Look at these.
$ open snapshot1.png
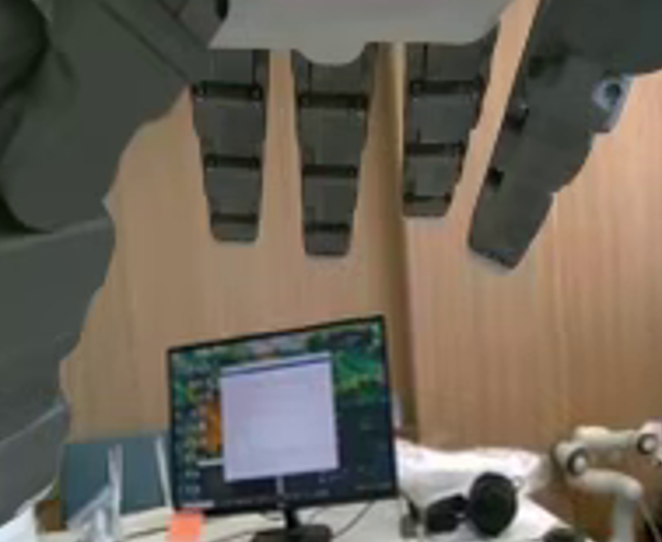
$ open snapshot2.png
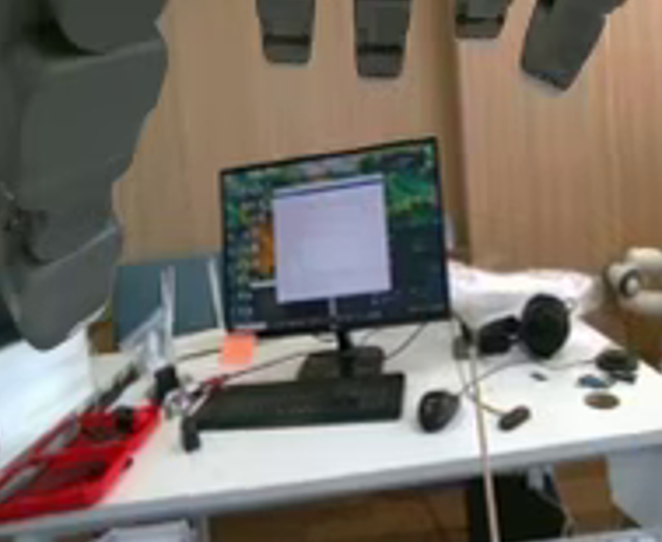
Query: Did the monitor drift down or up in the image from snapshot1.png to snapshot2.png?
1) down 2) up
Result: 2
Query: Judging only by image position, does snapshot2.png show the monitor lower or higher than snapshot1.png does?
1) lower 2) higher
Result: 2
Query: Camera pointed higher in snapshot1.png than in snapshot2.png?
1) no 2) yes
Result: 2
